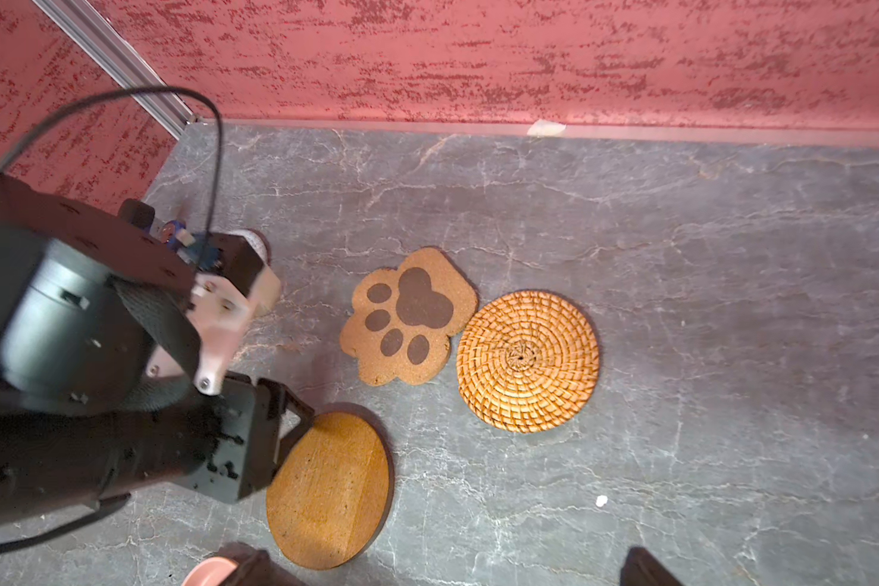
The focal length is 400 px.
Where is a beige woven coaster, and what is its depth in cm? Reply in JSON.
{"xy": [528, 346], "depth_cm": 30.8}
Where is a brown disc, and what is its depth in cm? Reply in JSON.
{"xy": [330, 489], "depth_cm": 31.2}
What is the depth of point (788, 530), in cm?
22.7
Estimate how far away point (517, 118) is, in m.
0.402
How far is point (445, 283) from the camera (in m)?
0.351
